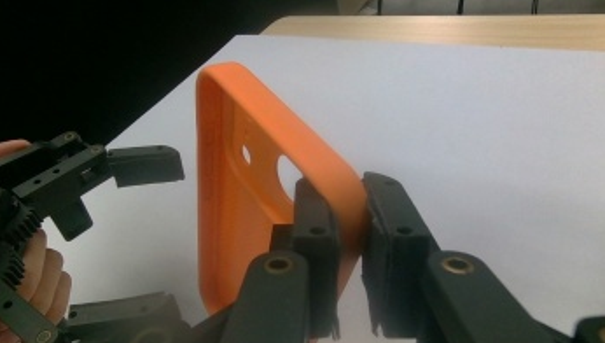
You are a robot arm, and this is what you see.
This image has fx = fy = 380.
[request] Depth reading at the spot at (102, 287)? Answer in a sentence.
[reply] Its depth is about 0.319 m.
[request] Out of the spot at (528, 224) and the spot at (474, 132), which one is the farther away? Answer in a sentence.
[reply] The spot at (474, 132), it's more distant.
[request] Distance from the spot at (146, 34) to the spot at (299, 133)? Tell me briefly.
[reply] Just about 1.047 m.
